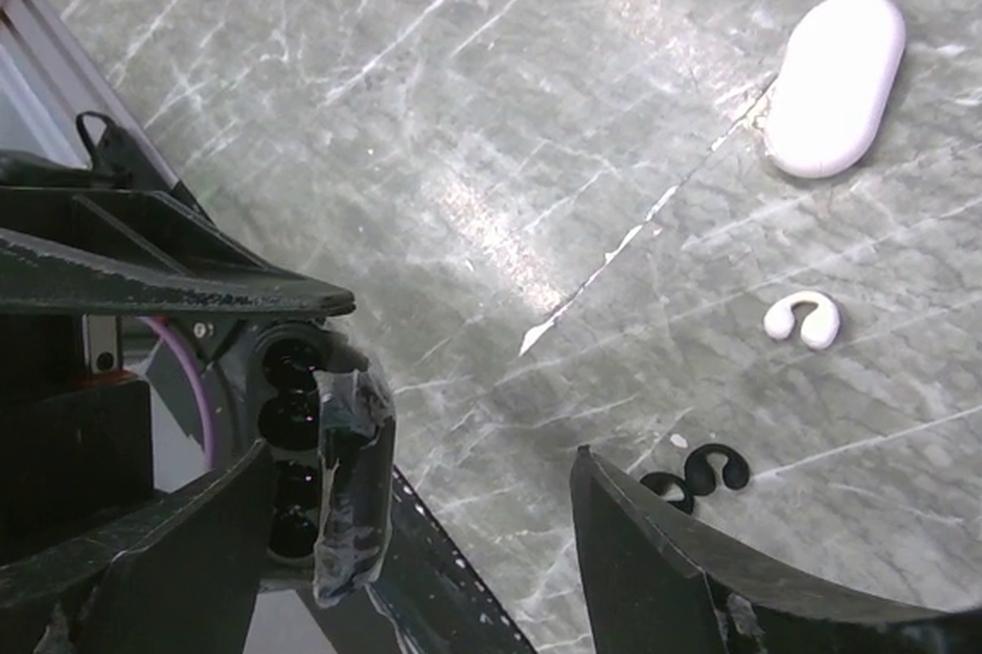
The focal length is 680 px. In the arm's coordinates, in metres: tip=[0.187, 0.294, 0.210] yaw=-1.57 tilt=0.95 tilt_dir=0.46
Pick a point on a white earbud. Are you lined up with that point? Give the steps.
White earbud: pixel (810, 326)
Going straight down, the gripper lands at: (664, 401)
Offset right in the image: about 0.061 m
Offset up in the image: about 0.034 m
Image right, in the arm's axes = (cos(yaw), sin(yaw)) = (cos(-1.57), sin(-1.57)) = (0.001, -1.000)
Image up, in the arm's axes = (-sin(yaw), cos(yaw)) = (1.000, 0.001)
Move = offset right * image right + offset up * image up = 0.061 * (0.001, -1.000) + 0.034 * (1.000, 0.001) = (0.034, -0.061) m
New position = tip + move = (0.187, 0.294) + (0.034, -0.061) = (0.221, 0.233) m
Length of the move = sqrt(0.034^2 + (-0.061)^2) = 0.070 m
Lined up (within 0.02 m)? 0.070 >= 0.02, so no
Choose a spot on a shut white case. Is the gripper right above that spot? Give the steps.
Shut white case: pixel (836, 85)
Going straight down, the gripper lands at: (664, 401)
Offset right in the image: about 0.069 m
Offset up in the image: about 0.125 m
Image right, in the arm's axes = (cos(yaw), sin(yaw)) = (cos(-1.57), sin(-1.57)) = (0.001, -1.000)
Image up, in the arm's axes = (-sin(yaw), cos(yaw)) = (1.000, 0.001)
Move = offset right * image right + offset up * image up = 0.069 * (0.001, -1.000) + 0.125 * (1.000, 0.001) = (0.125, -0.069) m
New position = tip + move = (0.187, 0.294) + (0.125, -0.069) = (0.312, 0.225) m
Length of the move = sqrt(0.125^2 + (-0.069)^2) = 0.143 m
Lined up (within 0.02 m)? 0.143 >= 0.02, so no
